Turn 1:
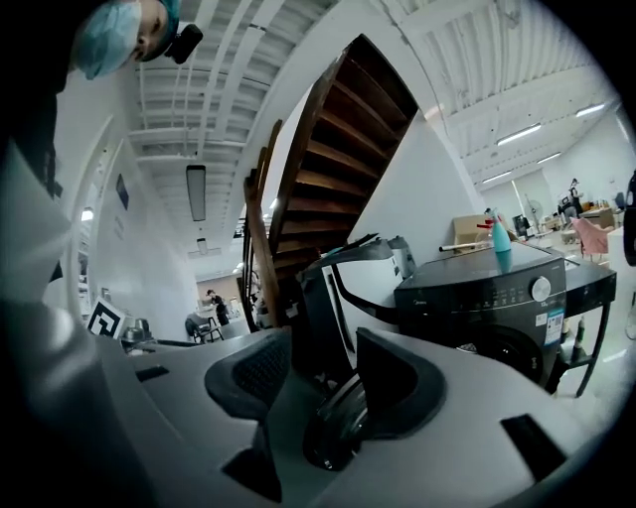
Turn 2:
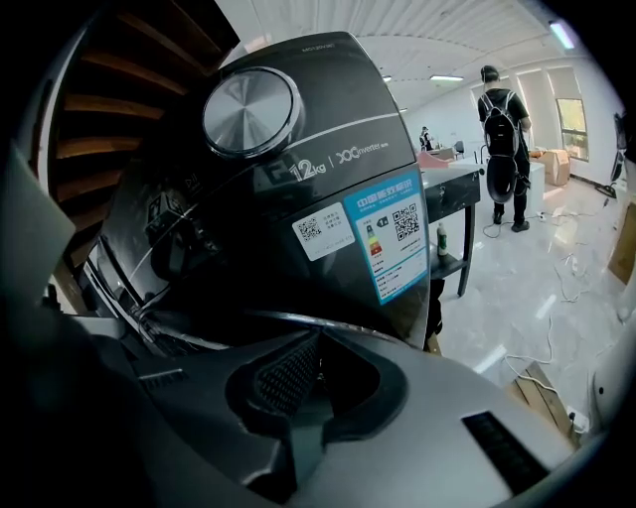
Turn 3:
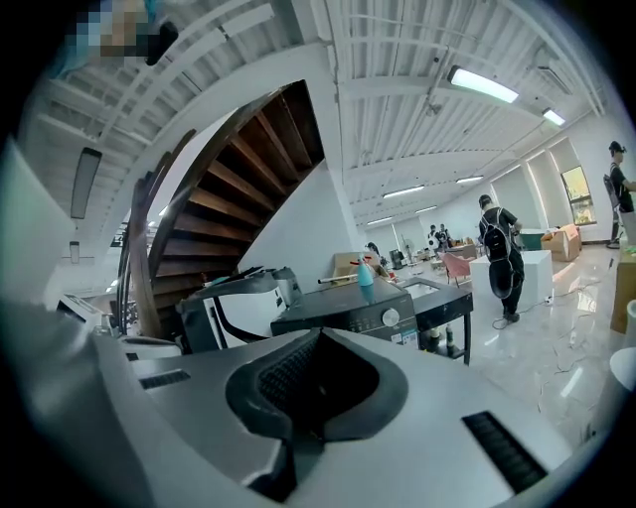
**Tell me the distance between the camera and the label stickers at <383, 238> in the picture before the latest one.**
about 0.12 m

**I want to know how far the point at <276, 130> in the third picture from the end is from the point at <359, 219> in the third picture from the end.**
about 1.54 m

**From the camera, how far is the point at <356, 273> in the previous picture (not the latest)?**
about 0.13 m

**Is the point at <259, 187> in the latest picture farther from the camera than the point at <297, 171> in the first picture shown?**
yes

